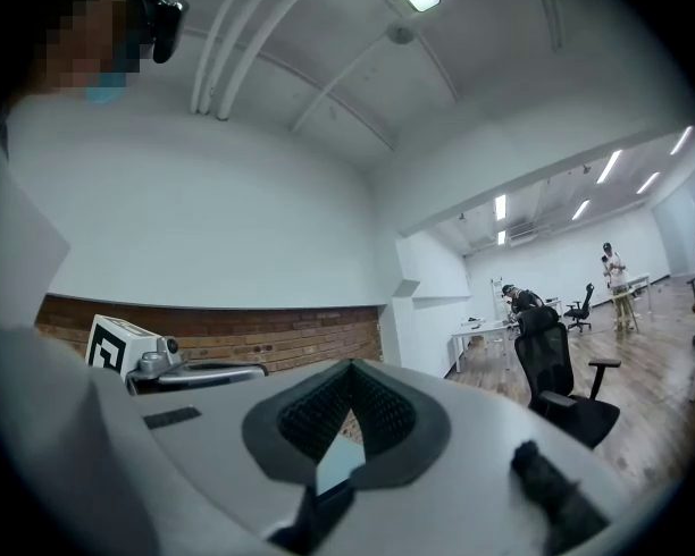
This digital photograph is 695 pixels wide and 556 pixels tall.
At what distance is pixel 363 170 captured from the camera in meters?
2.082

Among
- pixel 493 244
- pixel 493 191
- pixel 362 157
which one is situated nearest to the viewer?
pixel 493 191

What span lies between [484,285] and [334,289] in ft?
22.283

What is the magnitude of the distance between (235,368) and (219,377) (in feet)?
0.060

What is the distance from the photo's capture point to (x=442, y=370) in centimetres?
262.6

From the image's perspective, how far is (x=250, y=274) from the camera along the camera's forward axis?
2.908ft

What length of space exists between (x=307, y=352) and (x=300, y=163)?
157.0 cm

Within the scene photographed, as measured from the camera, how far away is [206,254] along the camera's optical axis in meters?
0.740

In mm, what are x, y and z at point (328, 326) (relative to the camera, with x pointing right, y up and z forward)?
(-146, -376, 1305)

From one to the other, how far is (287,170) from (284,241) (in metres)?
0.660

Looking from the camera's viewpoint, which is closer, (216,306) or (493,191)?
(216,306)

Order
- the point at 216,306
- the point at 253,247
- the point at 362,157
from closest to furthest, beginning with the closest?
1. the point at 216,306
2. the point at 253,247
3. the point at 362,157

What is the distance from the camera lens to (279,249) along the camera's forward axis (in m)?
1.047

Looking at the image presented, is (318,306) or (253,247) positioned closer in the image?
(253,247)

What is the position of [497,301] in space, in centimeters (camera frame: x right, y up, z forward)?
(554.7, -87.9, 510.6)

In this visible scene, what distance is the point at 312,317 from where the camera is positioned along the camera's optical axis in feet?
4.045

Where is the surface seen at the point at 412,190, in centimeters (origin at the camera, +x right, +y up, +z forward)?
(69.4, 93.7, 164.1)

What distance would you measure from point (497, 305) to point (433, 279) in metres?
4.733

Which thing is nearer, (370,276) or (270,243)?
(270,243)

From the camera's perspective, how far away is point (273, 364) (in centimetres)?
94.6

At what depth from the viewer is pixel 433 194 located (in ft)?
4.847

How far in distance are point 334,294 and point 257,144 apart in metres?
1.358

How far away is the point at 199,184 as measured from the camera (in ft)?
2.470
